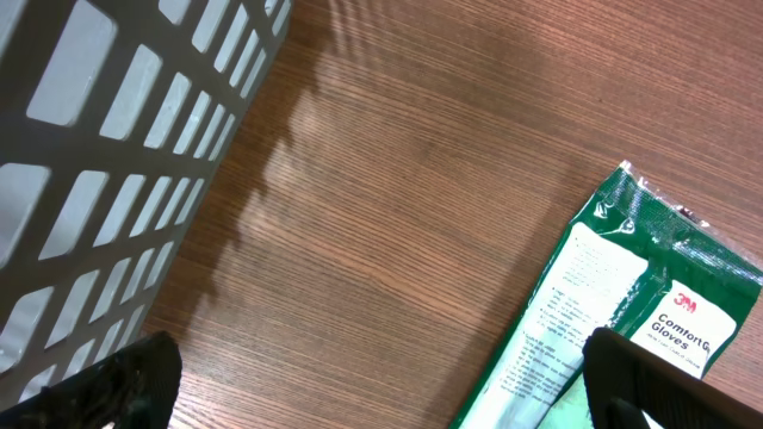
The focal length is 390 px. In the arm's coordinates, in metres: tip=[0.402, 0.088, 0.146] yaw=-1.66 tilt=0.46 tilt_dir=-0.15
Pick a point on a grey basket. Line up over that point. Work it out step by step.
Grey basket: pixel (134, 75)
Spot straight below the gripper: (374, 268)
Error right in the image ≈ -0.067 m
Error up in the image ≈ 0.070 m
Image right, in the arm's axes = (cos(yaw), sin(yaw)) = (cos(-1.66), sin(-1.66)) = (-0.089, -0.996)
Image up, in the arm's axes = (-sin(yaw), cos(yaw)) = (0.996, -0.089)
Move = error right × image right + error up × image up = -0.067 × (-0.089, -0.996) + 0.070 × (0.996, -0.089) = (0.076, 0.061) m
Goal = tip + move = (0.402, 0.088) + (0.076, 0.061) = (0.478, 0.149) m
Distance to move = √(0.076² + 0.061²) = 0.097 m
Lined up to begin with (within 0.02 m)? 0.097 ≥ 0.02, so no
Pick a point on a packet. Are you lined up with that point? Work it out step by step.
Packet: pixel (645, 275)
Spot straight below the gripper: (374, 268)
Error right in the image ≈ 0.171 m
Error up in the image ≈ -0.003 m
Image right, in the arm's axes = (cos(yaw), sin(yaw)) = (cos(-1.66), sin(-1.66)) = (-0.089, -0.996)
Image up, in the arm's axes = (-sin(yaw), cos(yaw)) = (0.996, -0.089)
Move = error right × image right + error up × image up = 0.171 × (-0.089, -0.996) + (-0.003) × (0.996, -0.089) = (-0.018, -0.170) m
Goal = tip + move = (0.402, 0.088) + (-0.018, -0.170) = (0.384, -0.082) m
Distance to move = √((-0.018)² + (-0.170)²) = 0.171 m
Lined up (within 0.02 m)? 0.171 ≥ 0.02, so no
